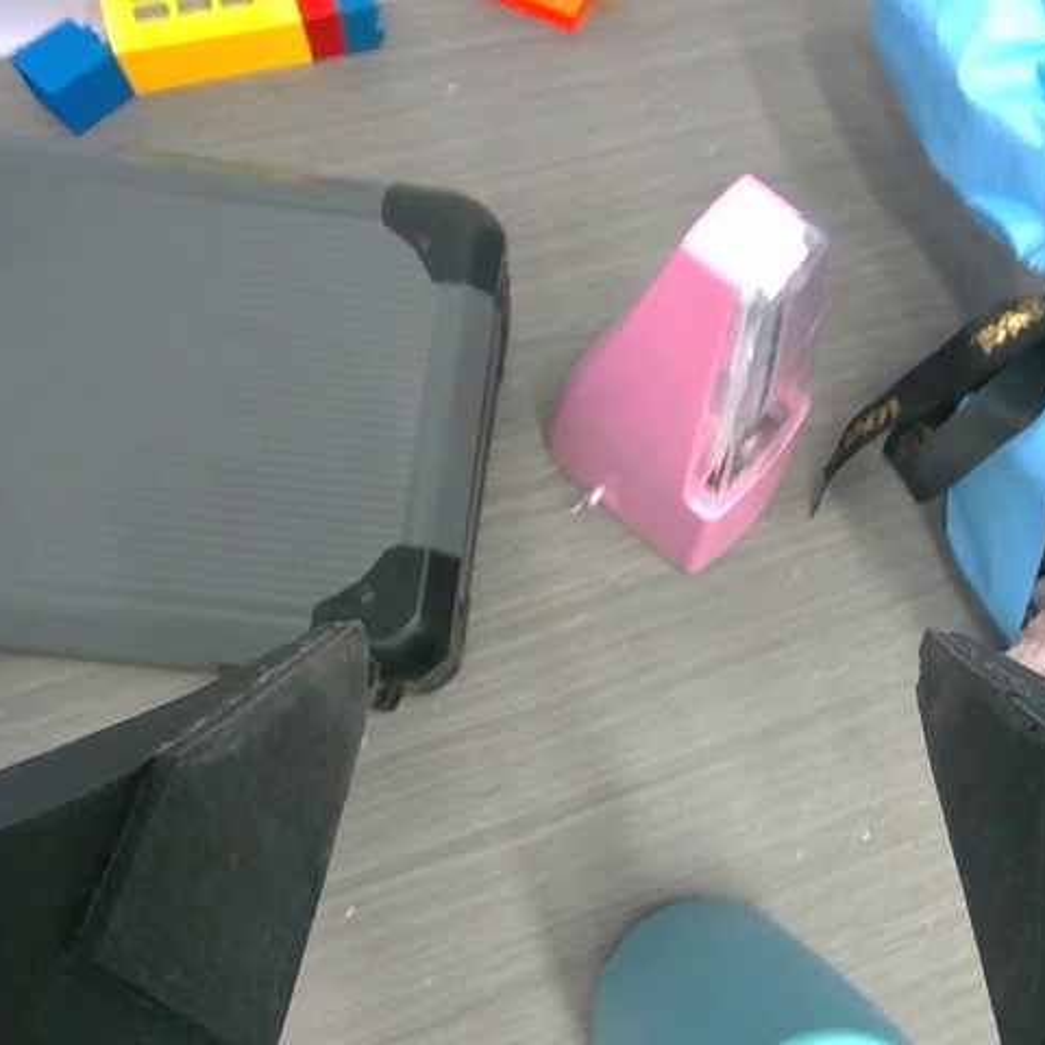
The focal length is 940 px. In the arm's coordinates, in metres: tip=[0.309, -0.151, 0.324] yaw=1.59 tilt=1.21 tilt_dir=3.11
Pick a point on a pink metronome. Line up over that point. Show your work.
Pink metronome: pixel (686, 397)
Where the gripper would land: (567, 783)
Offset right in the picture: about 0.037 m
Offset up in the picture: about 0.132 m
Picture right, in the arm's axes = (cos(yaw), sin(yaw)) = (cos(1.59), sin(1.59)) = (-0.019, 1.000)
Picture up, in the arm's axes = (-sin(yaw), cos(yaw)) = (-1.000, -0.019)
Move = offset right * picture right + offset up * picture up = 0.037 * (-0.019, 1.000) + 0.132 * (-1.000, -0.019) = (-0.133, 0.034) m
New position = tip + move = (0.309, -0.151) + (-0.133, 0.034) = (0.176, -0.117) m
Length of the move = sqrt((-0.133)^2 + 0.034^2) = 0.137 m
Lined up before moving (within 0.02 m)? 0.137 >= 0.02, so no
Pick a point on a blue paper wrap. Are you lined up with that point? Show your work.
Blue paper wrap: pixel (1033, 77)
Where the gripper would land: (567, 783)
Offset right in the picture: about 0.206 m
Offset up in the picture: about 0.315 m
Picture right, in the arm's axes = (cos(yaw), sin(yaw)) = (cos(1.59), sin(1.59)) = (-0.019, 1.000)
Picture up, in the arm's axes = (-sin(yaw), cos(yaw)) = (-1.000, -0.019)
Move = offset right * picture right + offset up * picture up = 0.206 * (-0.019, 1.000) + 0.315 * (-1.000, -0.019) = (-0.319, 0.200) m
New position = tip + move = (0.309, -0.151) + (-0.319, 0.200) = (-0.010, 0.049) m
Length of the move = sqrt((-0.319)^2 + 0.200^2) = 0.377 m
Lined up (within 0.02 m)? 0.377 >= 0.02, so no
